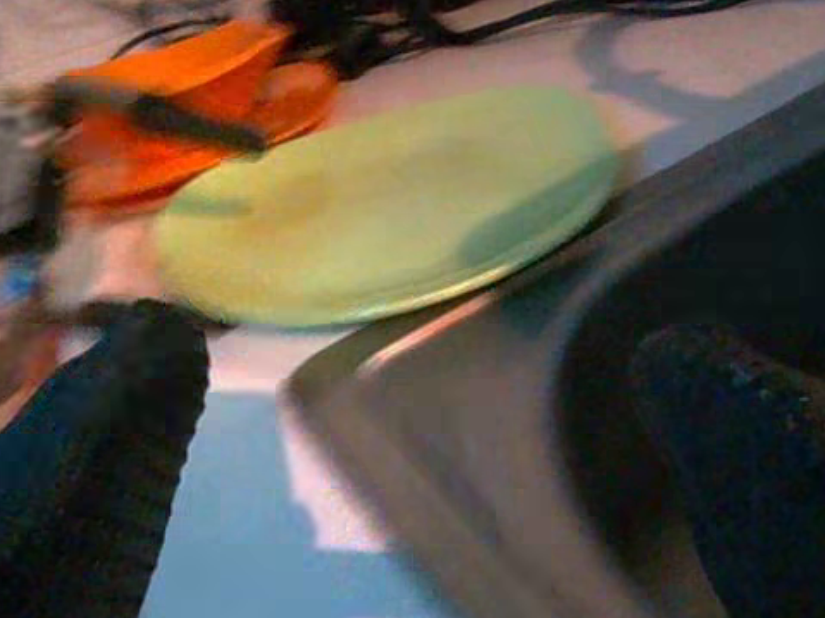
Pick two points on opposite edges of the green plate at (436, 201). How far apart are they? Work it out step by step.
Real size ≈ 21.2 cm
Opposite edges: (166, 276), (614, 152)
Size in the image = √((614 - 166)² + (276 - 152)²) = 465 px
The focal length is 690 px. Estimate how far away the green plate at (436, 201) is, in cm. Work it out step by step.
Distance = focal length · real size / size in the image = 690 · 21.2 / 465 = 31.5 cm
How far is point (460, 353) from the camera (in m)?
0.238
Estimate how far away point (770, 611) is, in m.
0.071
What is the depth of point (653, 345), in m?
0.096
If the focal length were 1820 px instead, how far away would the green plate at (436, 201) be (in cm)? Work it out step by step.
Distance = focal length · real size / size in the image = 1820 · 21.2 / 465 = 83.0 cm
